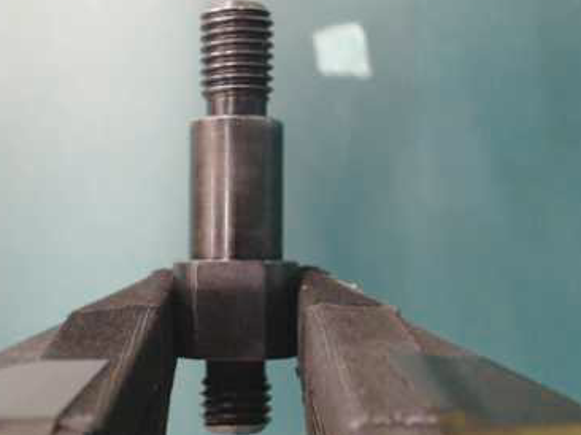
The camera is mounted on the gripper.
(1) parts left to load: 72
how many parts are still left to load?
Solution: 72 parts
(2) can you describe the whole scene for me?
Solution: two dark gripper fingers come in from the bottom and pinch the faceted collar of a metal stud. the stud has threads at both ends and a smooth section above the collar. behind it is a plain blue-green background with a small pale patch near the top.
(3) Which has more distance from the camera: the spot at (473, 50) or the spot at (248, 346)?
Solution: the spot at (473, 50)
(4) Quick one: depth of the shaft near (234, 191)? A rough figure will do.
Solution: 157 millimeters
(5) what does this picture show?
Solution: a dark metal threaded part with a hex-shaped collar is held between two gripper fingers over a blue-green surface.
(6) Camera-to-spot at (96, 99) range? A rough figure will do.
Solution: 250 millimeters
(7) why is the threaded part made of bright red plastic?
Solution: it isn't, it's dark grey metal.
(8) Need depth of the spot at (565, 281) from the camera. A rough figure will do.
Solution: 225 millimeters
